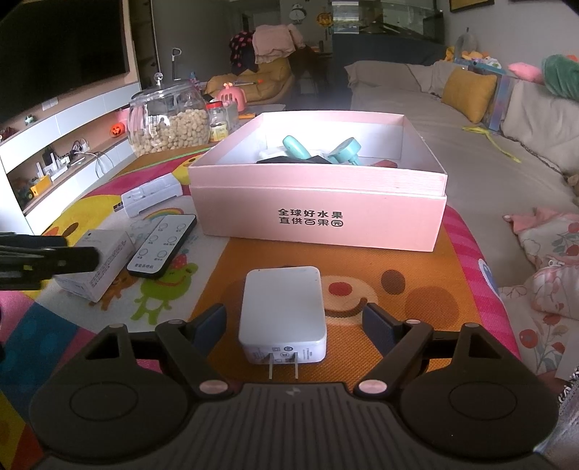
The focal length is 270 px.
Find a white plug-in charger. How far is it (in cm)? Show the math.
Pixel: (282, 324)
Endpoints: (239, 325), (324, 320)
Apparent size = √((324 - 239)² + (325 - 320)²) = 85 px
Physical size ≈ 4.0 cm
Depth = focal length · physical size / apparent size = 270 · 4.0 / 85 = 12.7 cm
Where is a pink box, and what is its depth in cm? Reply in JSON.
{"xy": [360, 206], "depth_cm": 18.7}
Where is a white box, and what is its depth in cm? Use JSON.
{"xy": [115, 247], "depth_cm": 19.7}
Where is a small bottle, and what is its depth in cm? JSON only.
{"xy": [218, 119], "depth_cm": 86.8}
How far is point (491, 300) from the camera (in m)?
0.16
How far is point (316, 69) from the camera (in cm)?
327.0
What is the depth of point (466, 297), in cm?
15.8
